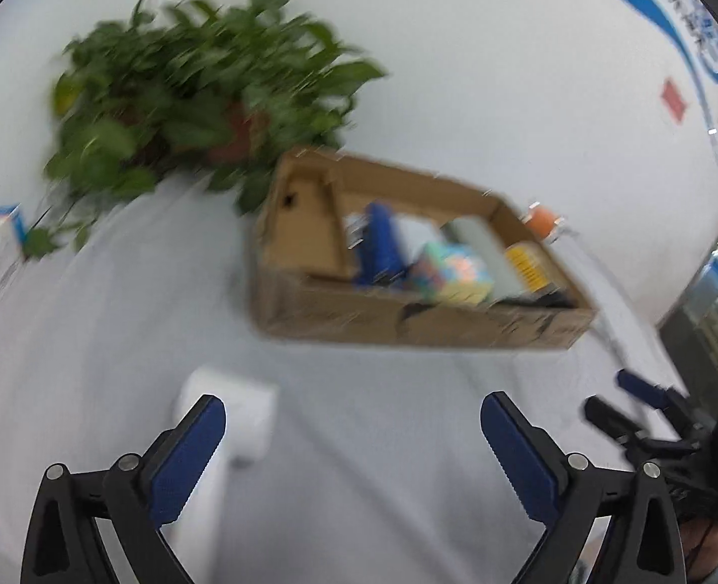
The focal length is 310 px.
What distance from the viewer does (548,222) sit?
2.315 ft

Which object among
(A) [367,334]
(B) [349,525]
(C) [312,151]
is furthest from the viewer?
(C) [312,151]

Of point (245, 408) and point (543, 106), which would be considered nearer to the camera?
point (245, 408)

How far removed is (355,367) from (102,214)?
1.514 ft

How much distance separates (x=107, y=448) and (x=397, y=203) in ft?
1.950

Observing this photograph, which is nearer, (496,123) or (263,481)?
(263,481)

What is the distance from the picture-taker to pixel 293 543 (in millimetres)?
168

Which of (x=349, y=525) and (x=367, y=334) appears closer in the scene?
(x=349, y=525)

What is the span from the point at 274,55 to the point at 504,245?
56.5cm

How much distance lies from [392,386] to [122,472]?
0.267 m

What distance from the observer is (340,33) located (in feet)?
1.579

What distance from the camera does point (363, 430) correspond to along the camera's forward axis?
254mm

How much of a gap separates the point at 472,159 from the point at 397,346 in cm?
62.0

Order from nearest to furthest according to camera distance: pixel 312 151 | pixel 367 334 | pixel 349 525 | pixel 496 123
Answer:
pixel 349 525
pixel 367 334
pixel 312 151
pixel 496 123

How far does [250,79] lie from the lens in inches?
14.10

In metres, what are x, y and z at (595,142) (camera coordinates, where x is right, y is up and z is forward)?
(0.758, 0.483, 0.690)

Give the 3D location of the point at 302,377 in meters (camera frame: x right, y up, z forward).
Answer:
(-0.052, -0.079, 0.279)

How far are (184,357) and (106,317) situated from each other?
11.6 centimetres

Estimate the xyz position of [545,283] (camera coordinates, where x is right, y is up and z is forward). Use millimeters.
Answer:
(252, 13, 367)

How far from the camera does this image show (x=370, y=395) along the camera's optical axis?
0.283 metres

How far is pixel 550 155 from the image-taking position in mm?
724

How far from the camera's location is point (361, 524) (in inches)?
7.49

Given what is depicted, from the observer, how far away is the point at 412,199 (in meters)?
0.593
